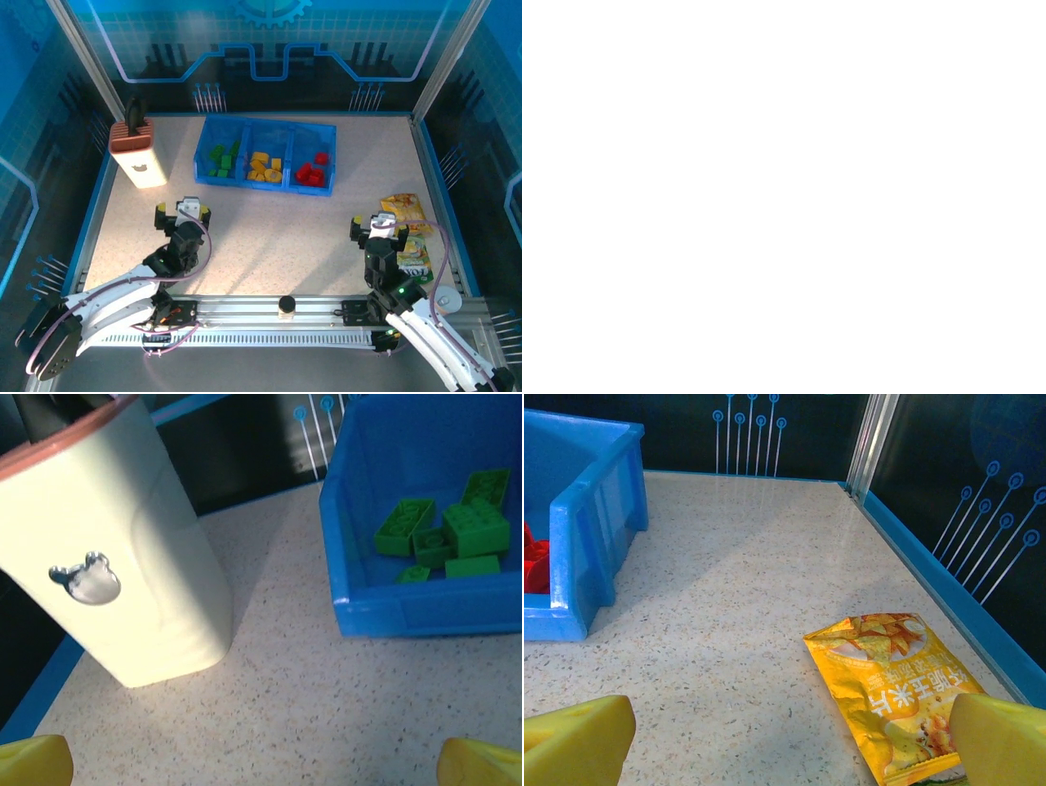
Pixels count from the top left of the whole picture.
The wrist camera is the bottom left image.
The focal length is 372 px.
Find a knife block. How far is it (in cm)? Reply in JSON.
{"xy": [106, 557], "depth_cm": 25.1}
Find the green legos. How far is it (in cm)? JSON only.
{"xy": [448, 532], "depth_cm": 28.1}
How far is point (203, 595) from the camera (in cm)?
31.2
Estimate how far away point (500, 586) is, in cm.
20.5
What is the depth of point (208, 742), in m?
0.272
